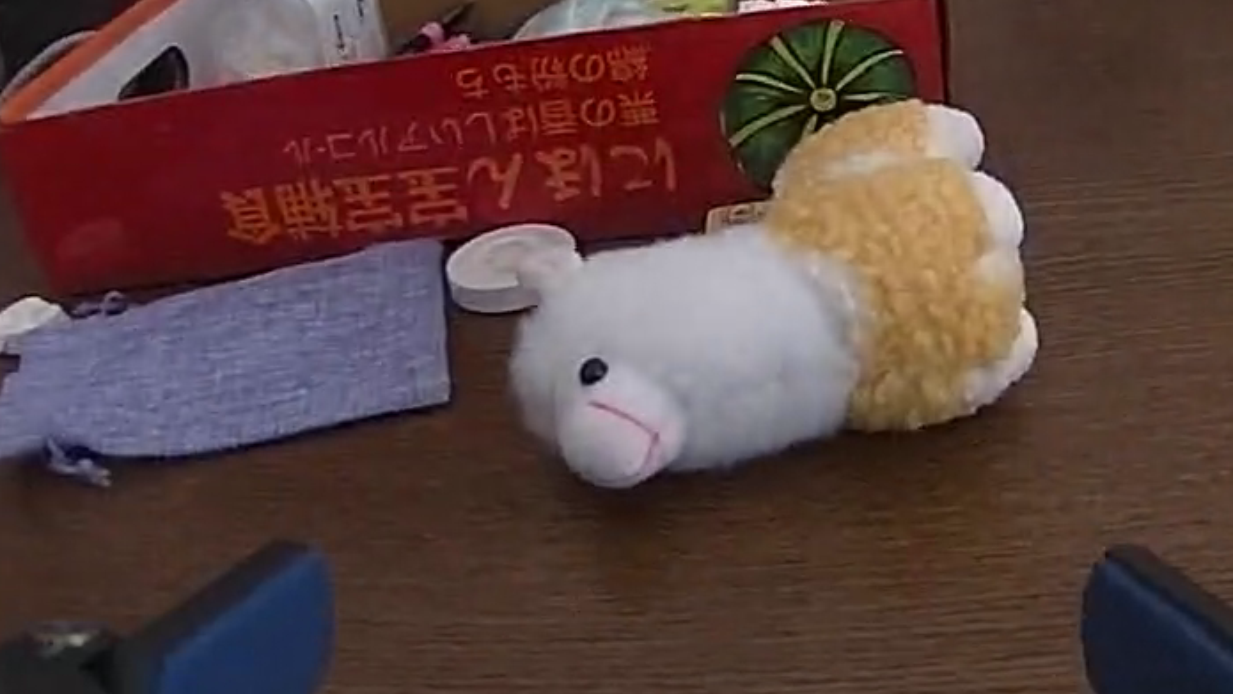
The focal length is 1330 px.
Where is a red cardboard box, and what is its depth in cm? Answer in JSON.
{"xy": [623, 128], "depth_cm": 40.1}
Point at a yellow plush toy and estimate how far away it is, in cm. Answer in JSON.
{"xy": [870, 304], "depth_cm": 28.2}
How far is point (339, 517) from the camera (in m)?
0.31
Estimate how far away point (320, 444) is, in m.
0.34
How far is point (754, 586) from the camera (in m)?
0.27
